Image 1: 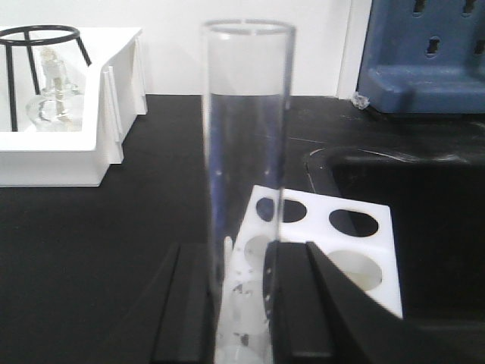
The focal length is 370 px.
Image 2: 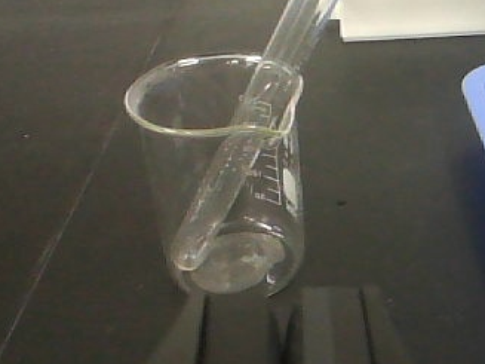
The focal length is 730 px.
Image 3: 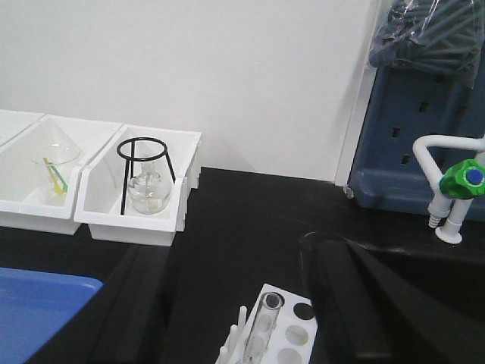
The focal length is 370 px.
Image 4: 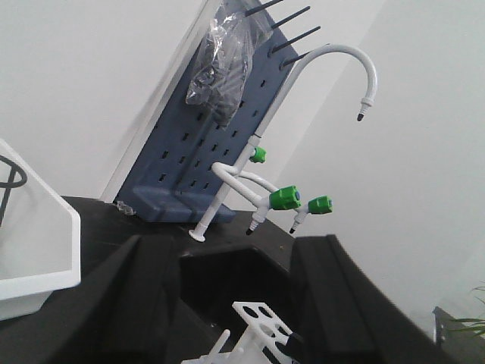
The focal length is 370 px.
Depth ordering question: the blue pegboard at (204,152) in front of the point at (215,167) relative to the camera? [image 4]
no
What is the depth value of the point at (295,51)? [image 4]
Roughly 1.026 m from the viewpoint.
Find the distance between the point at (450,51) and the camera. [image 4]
Close to 1.181 m.
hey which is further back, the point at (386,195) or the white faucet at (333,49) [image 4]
I'd go with the point at (386,195).
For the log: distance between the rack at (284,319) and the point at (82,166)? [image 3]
roughly 0.386 m
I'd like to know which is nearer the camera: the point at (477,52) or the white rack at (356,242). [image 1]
It's the white rack at (356,242).
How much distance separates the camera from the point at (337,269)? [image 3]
It's roughly 0.095 m from the lens.
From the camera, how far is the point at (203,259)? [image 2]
0.357 m, roughly.
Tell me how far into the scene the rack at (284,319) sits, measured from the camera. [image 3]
About 0.392 m.
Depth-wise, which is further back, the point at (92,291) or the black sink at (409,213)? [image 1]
The black sink at (409,213) is further.
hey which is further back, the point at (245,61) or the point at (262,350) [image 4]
The point at (245,61) is more distant.
